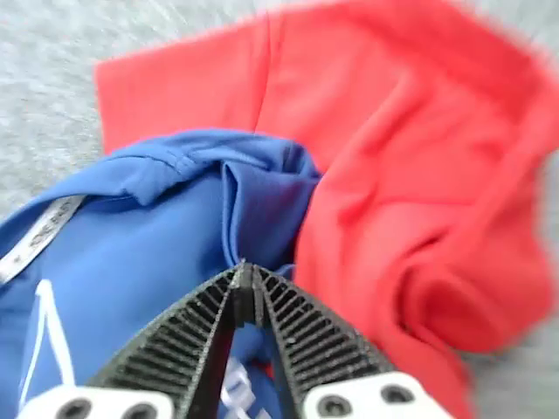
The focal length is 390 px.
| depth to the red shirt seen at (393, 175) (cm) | 20.9 |
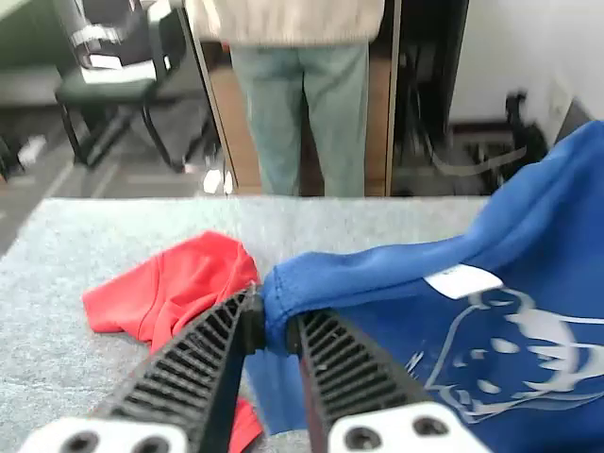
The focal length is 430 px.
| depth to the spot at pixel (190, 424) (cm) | 7.7 |
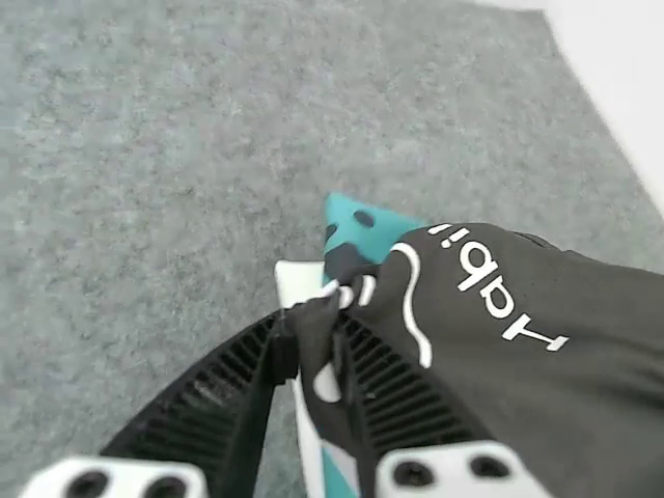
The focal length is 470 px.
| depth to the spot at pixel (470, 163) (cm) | 40.0 |
